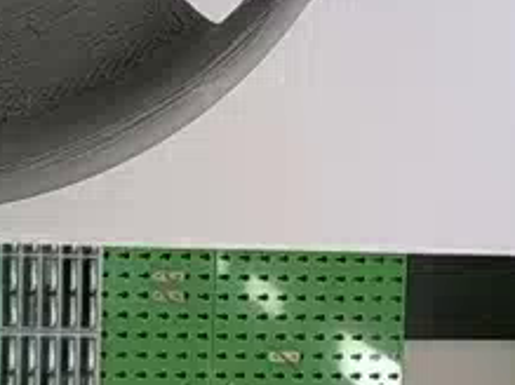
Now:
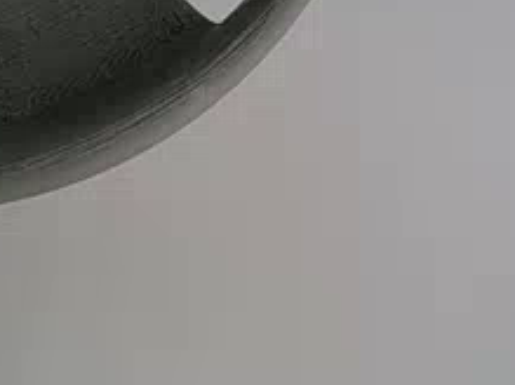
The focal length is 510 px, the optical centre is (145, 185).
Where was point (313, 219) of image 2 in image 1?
[326, 15]
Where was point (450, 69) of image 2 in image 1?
out of view
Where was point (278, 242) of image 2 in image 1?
[292, 38]
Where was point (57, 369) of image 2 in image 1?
hidden
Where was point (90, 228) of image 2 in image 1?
hidden
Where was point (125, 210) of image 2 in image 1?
hidden
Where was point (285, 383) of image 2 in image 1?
[298, 166]
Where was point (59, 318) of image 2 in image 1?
hidden
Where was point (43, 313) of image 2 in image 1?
hidden
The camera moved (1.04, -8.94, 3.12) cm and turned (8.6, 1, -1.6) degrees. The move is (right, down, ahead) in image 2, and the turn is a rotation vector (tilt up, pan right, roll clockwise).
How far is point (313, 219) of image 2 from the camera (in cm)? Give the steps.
Same point in image 1: (326, 15)
Lens distortion: small
With the camera's turn undone = (326, 15) rotated by (-8.6, -1, 1.6) degrees = (313, 102)
Disparity in y = 102 − 219 = -117 px
Pixels from centre = 102 − 185 = -83 px
Depth = (focal length × move down − pixels from centre × move ahead) / disparity = (510 × (-8.94) − (-83) × 3.12) / (-117) = (-4559.4 − (-258.96)) / (-117) = -4300.44 / (-117) = 36.8 cm
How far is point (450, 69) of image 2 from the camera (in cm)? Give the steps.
Same point in image 1: out of view, so can't triangulate
Depth by eye ≈ 38.8 cm
